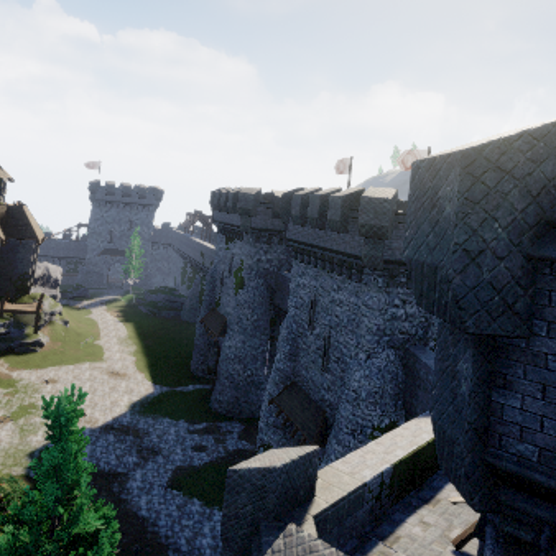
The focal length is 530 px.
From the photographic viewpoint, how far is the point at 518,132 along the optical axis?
5.09 m

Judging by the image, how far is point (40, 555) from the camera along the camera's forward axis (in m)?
12.0

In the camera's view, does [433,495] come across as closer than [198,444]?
Yes

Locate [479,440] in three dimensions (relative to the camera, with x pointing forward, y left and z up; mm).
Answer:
(5724, -2063, -1590)

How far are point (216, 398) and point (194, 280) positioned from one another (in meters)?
30.0

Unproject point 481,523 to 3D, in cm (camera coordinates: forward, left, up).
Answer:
(675, -239, -279)

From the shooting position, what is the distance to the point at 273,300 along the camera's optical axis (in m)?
43.5

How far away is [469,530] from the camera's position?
12150 mm

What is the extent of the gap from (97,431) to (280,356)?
45.5 feet

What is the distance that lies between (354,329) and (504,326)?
787 inches

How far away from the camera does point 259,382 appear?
43.4 m

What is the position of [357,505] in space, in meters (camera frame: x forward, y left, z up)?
(12.11, -1.70, -4.63)

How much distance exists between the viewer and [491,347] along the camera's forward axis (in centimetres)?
560

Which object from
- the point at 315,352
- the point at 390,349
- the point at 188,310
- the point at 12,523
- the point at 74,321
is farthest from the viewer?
the point at 188,310

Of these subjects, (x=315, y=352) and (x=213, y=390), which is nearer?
(x=315, y=352)

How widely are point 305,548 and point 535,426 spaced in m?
4.20

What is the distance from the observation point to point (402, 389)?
81.5 ft

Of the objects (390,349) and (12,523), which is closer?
(12,523)

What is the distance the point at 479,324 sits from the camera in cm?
530

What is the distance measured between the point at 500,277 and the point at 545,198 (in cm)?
92

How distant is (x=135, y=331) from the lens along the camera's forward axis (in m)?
63.1

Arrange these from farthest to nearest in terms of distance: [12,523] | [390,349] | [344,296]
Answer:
[344,296], [390,349], [12,523]

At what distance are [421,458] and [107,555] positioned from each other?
7697 mm
